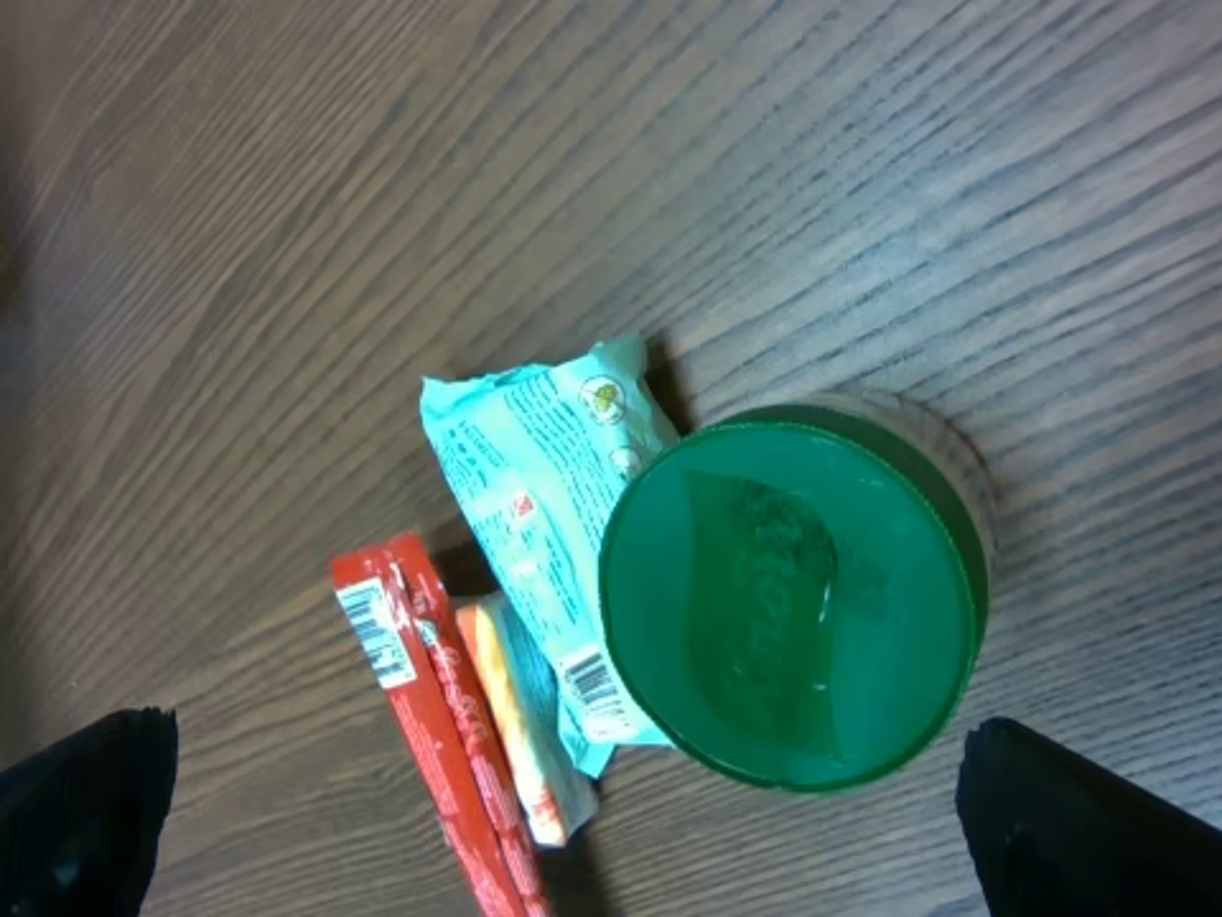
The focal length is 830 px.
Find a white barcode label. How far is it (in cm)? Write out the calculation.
Location: (365, 602)
Edge pixels: (357, 585), (399, 683)
Size in the image = √((399 - 357)² + (683 - 585)²) = 107 px
Real size ≈ 3.2 cm
Distance from the camera = focal length · real size / size in the image = 830 · 3.2 / 107 = 24.8 cm
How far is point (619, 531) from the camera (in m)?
0.150
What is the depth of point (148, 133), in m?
0.330
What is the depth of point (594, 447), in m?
0.213
